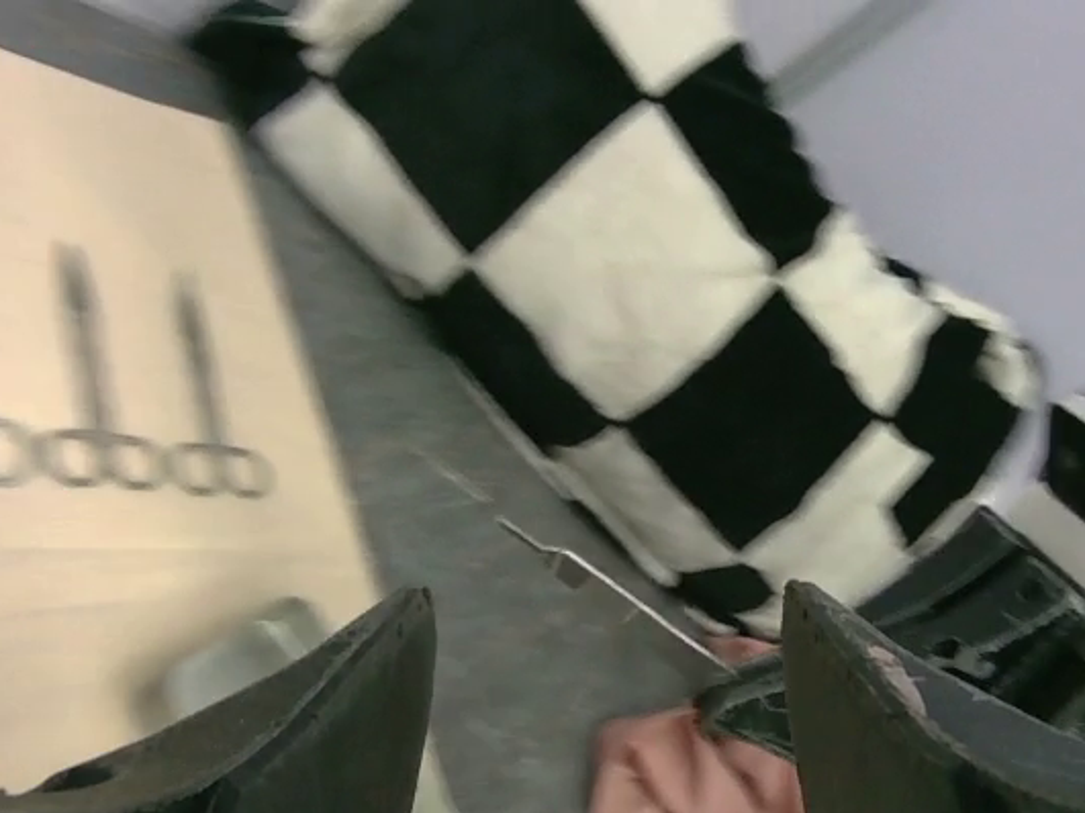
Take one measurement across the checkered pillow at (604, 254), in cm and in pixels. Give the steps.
Physical size ≈ 27.8 cm
Edges: (468, 372), (775, 108)
Size in the image = sqrt((775 - 468)^2 + (372 - 108)^2) = 405 px
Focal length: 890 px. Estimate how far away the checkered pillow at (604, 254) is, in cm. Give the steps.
Depth = focal length * physical size / size in the image = 890 * 27.8 / 405 = 61.1 cm
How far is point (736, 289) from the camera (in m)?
0.59
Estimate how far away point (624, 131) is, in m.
0.54
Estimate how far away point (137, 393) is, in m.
0.43
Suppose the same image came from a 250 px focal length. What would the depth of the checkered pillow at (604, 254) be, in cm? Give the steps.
Depth = focal length * physical size / size in the image = 250 * 27.8 / 405 = 17.2 cm
